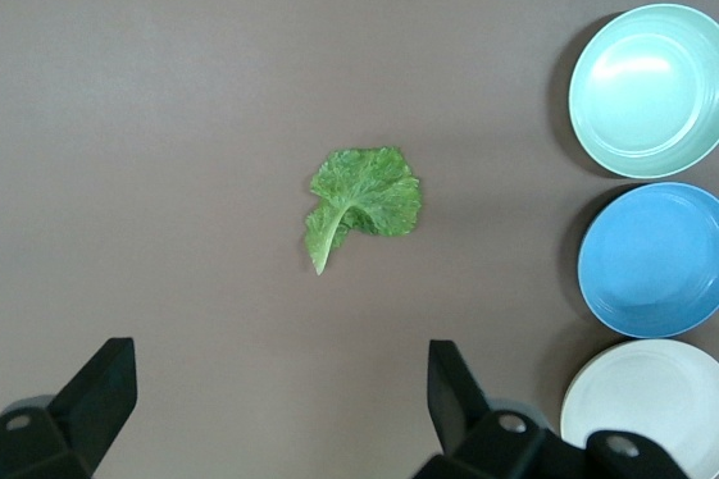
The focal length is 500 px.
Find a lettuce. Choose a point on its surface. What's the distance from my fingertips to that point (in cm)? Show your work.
Where the fingertips would meet: at (281, 368), depth ≈ 16.4 cm
Lettuce: at (363, 194), depth ≈ 59.2 cm
Forward = object depth − fingertip depth = 59.2 − 16.4 = 42.8 cm
Right of the fingertips ≈ 7.0 cm
Down from the fingertips ≈ -4.7 cm
Total distance = √(forward² + right² + down²) = √(42.8² + 7.0² + (-4.7)²) = 43.6 cm
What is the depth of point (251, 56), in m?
0.583
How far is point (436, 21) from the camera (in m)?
0.578
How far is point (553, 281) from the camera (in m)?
0.632
